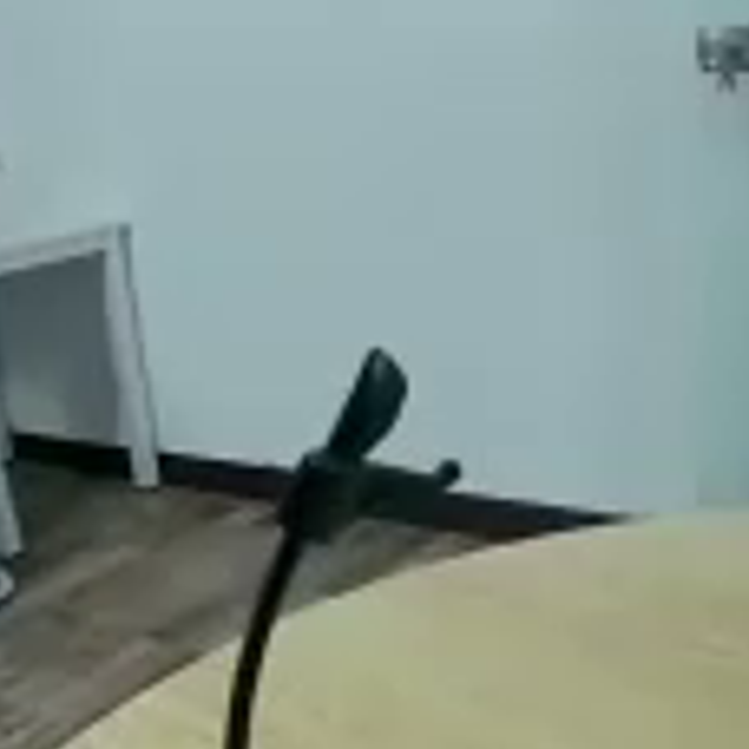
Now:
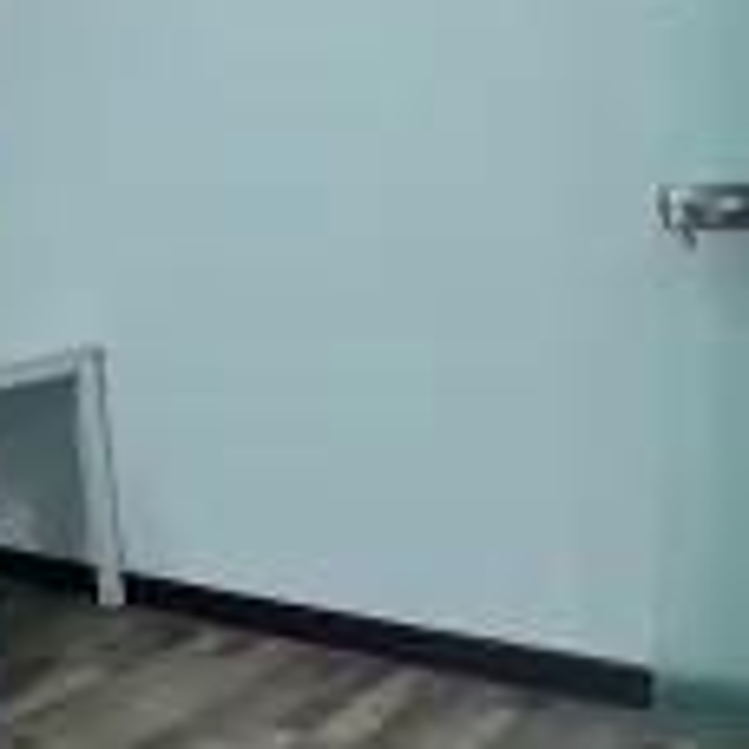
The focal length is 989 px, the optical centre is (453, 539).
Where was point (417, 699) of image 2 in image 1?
[456, 564]
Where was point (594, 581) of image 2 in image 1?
[635, 434]
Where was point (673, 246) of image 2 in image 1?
[712, 89]
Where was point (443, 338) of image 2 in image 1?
[476, 197]
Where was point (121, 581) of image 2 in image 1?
[155, 461]
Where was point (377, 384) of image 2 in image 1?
[410, 247]
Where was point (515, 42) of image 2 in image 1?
out of view
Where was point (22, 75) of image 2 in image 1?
out of view
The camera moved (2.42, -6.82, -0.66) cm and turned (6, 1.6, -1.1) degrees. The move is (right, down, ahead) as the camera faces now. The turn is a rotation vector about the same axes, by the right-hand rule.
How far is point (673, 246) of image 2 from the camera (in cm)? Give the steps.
Same point in image 1: (712, 89)
Lens distortion: too large to triangulate
Estimated depth ~ 165.4 cm
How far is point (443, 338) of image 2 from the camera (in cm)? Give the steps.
Same point in image 1: (476, 197)
Lens distortion: too large to triangulate
Estimated depth ~ 196.7 cm
